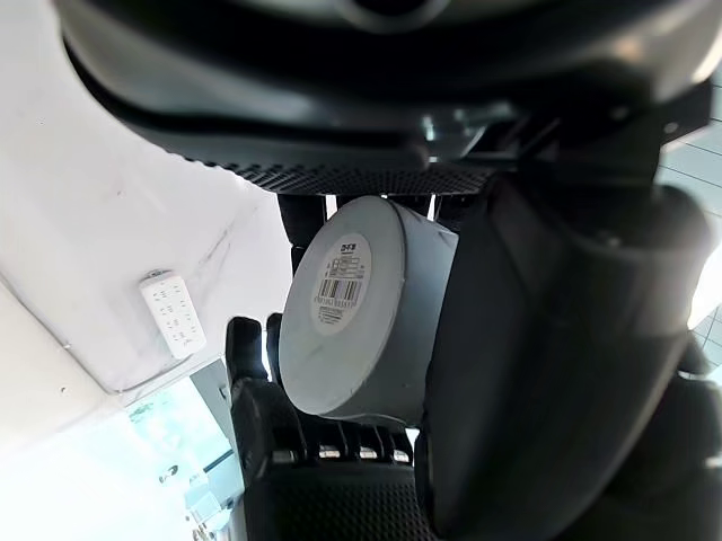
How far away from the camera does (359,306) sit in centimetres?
8.7

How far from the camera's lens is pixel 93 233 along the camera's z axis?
53.3 centimetres

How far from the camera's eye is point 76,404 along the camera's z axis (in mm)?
510

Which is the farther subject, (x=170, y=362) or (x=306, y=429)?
(x=170, y=362)

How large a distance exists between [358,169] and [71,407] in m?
0.64

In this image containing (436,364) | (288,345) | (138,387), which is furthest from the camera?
(138,387)

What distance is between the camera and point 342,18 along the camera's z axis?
0.129 feet

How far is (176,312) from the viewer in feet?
2.27

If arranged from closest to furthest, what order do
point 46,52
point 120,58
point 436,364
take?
point 120,58 < point 436,364 < point 46,52

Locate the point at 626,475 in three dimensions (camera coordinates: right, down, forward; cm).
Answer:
(3.9, 2.9, 5.2)

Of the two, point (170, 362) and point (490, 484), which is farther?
point (170, 362)

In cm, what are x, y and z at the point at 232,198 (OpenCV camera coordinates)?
(-28.6, -17.8, 67.2)

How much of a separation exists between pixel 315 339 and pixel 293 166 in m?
0.05

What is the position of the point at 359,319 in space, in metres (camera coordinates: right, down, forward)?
(-0.004, 0.008, 0.085)

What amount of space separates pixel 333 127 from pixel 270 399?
0.12m

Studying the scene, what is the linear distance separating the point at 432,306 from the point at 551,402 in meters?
0.04

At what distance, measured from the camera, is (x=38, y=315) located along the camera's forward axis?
0.54 meters

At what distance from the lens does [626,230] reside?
4.0 centimetres

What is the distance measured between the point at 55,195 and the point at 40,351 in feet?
0.75

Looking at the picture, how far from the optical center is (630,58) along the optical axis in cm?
3.9

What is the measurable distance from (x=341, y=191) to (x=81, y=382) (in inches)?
29.14

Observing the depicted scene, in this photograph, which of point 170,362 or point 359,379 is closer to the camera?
point 359,379

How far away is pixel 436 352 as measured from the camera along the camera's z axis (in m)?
0.07
